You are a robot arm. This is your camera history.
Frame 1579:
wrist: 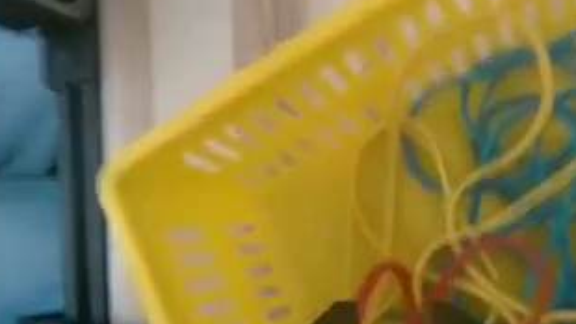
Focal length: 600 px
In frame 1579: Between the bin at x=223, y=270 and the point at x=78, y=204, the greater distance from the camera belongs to the point at x=78, y=204.
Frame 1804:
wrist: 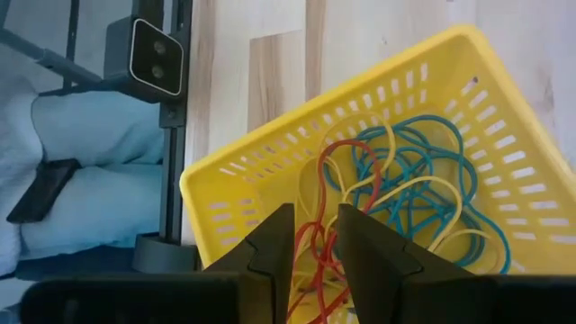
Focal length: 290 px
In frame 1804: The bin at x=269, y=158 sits 16.6 centimeters from the camera.
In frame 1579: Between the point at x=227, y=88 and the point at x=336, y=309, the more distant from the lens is the point at x=227, y=88.
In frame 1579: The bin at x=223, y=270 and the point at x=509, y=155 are 8.5 centimeters apart.
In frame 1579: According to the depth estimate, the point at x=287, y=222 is 19.0 centimeters from the camera.
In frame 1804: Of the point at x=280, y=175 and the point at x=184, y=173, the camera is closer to the point at x=184, y=173.
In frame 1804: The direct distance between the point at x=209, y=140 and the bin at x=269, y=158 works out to 7.3 centimeters.
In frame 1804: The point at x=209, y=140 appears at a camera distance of 21.9 centimeters.
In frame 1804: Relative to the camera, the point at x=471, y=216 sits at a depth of 15.3 centimeters.
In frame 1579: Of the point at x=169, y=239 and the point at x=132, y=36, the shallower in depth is the point at x=169, y=239.
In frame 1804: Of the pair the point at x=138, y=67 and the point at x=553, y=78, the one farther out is the point at x=138, y=67.
